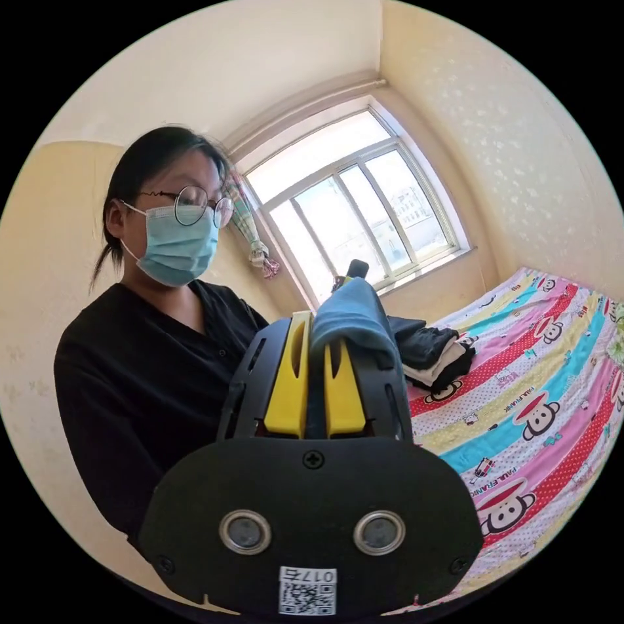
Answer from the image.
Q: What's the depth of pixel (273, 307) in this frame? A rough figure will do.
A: 190 cm
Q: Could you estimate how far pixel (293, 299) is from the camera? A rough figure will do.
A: 188 cm
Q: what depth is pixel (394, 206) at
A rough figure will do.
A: 154 cm
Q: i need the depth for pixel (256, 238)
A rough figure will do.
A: 161 cm
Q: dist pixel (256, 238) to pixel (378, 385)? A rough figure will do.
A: 179 cm
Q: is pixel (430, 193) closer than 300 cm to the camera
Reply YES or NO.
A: YES
